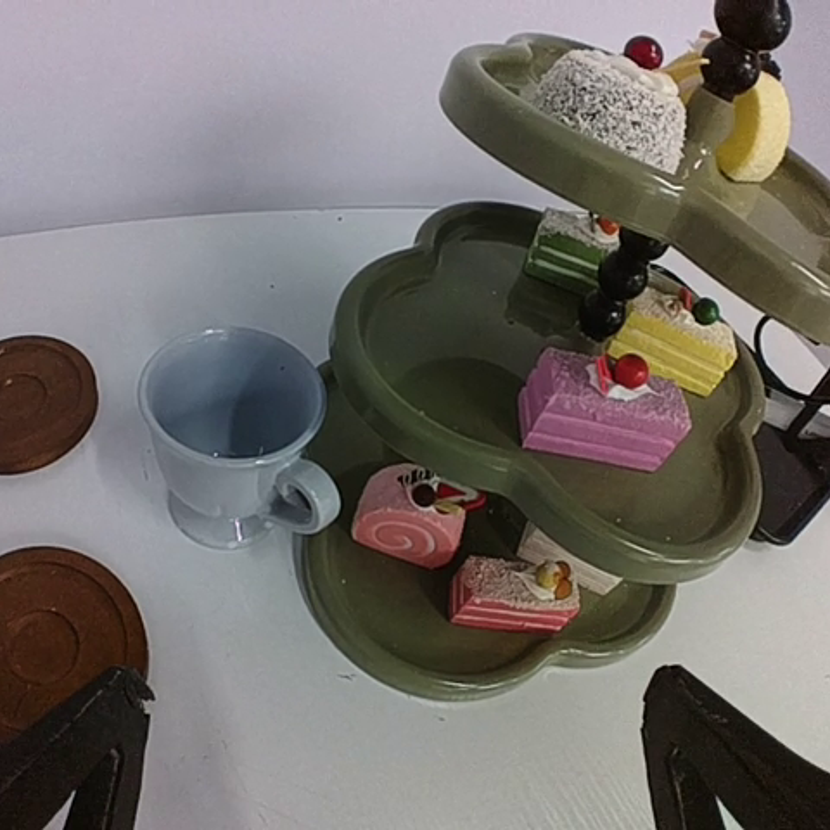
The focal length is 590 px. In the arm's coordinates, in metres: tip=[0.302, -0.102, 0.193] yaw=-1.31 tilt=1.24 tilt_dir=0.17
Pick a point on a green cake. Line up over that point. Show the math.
Green cake: at (571, 246)
Where the gripper would land: (287, 806)
Offset right in the picture ≈ 0.105 m
Offset up in the picture ≈ 0.250 m
Picture right, in the arm's axes = (cos(yaw), sin(yaw)) = (cos(-1.31), sin(-1.31)) = (0.258, -0.966)
Picture up, in the arm's axes = (-sin(yaw), cos(yaw)) = (0.966, 0.258)
Move = offset right × picture right + offset up × picture up = 0.105 × (0.258, -0.966) + 0.250 × (0.966, 0.258) = (0.269, -0.037) m
Target = tip + move = (0.302, -0.102) + (0.269, -0.037) = (0.571, -0.139) m
Length of the move = √(0.269² + (-0.037)²) = 0.272 m
Lined up before the move (within 0.02 m)? 0.272 ≥ 0.02, so no
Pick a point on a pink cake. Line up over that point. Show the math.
Pink cake: at (566, 419)
Where the gripper would land: (287, 806)
Offset right in the picture ≈ 0.078 m
Offset up in the picture ≈ 0.125 m
Picture right, in the arm's axes = (cos(yaw), sin(yaw)) = (cos(-1.31), sin(-1.31)) = (0.258, -0.966)
Picture up, in the arm's axes = (-sin(yaw), cos(yaw)) = (0.966, 0.258)
Move = offset right × picture right + offset up × picture up = 0.078 × (0.258, -0.966) + 0.125 × (0.966, 0.258) = (0.141, -0.043) m
Target = tip + move = (0.302, -0.102) + (0.141, -0.043) = (0.443, -0.145) m
Length of the move = √(0.141² + (-0.043)²) = 0.147 m
Lined up before the move (within 0.02 m)? 0.147 ≥ 0.02, so no
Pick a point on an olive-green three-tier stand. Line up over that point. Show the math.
Olive-green three-tier stand: at (443, 327)
Where the gripper would land: (287, 806)
Offset right in the picture ≈ 0.037 m
Offset up in the picture ≈ 0.191 m
Picture right, in the arm's axes = (cos(yaw), sin(yaw)) = (cos(-1.31), sin(-1.31)) = (0.258, -0.966)
Picture up, in the arm's axes = (-sin(yaw), cos(yaw)) = (0.966, 0.258)
Move = offset right × picture right + offset up × picture up = 0.037 × (0.258, -0.966) + 0.191 × (0.966, 0.258) = (0.194, 0.014) m
Target = tip + move = (0.302, -0.102) + (0.194, 0.014) = (0.496, -0.088) m
Length of the move = √(0.194² + 0.014²) = 0.195 m
Lined up before the move (within 0.02 m)? 0.195 ≥ 0.02, so no
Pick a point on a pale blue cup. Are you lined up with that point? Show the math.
Pale blue cup: at (232, 402)
Where the gripper would land: (287, 806)
Offset right in the picture ≈ -0.056 m
Offset up in the picture ≈ 0.190 m
Picture right, in the arm's axes = (cos(yaw), sin(yaw)) = (cos(-1.31), sin(-1.31)) = (0.258, -0.966)
Picture up, in the arm's axes = (-sin(yaw), cos(yaw)) = (0.966, 0.258)
Move = offset right × picture right + offset up × picture up = -0.056 × (0.258, -0.966) + 0.190 × (0.966, 0.258) = (0.169, 0.103) m
Target = tip + move = (0.302, -0.102) + (0.169, 0.103) = (0.471, 0.001) m
Length of the move = √(0.169² + 0.103²) = 0.198 m
Lined up (within 0.02 m)? 0.198 ≥ 0.02, so no
